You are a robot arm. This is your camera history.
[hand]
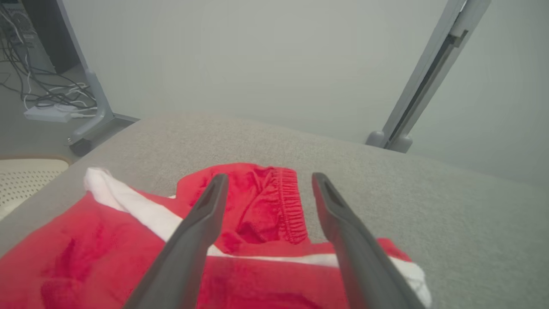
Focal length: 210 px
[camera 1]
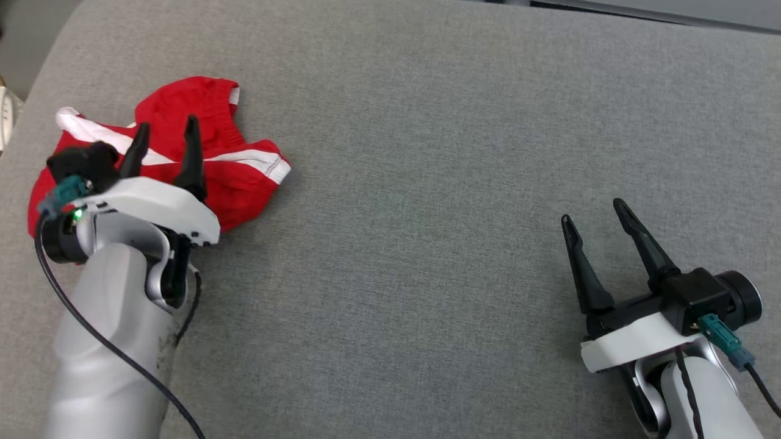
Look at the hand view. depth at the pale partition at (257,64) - 0.547 meters
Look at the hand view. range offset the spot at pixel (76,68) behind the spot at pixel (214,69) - 0.614 meters
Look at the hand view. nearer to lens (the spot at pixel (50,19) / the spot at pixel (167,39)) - the spot at pixel (167,39)
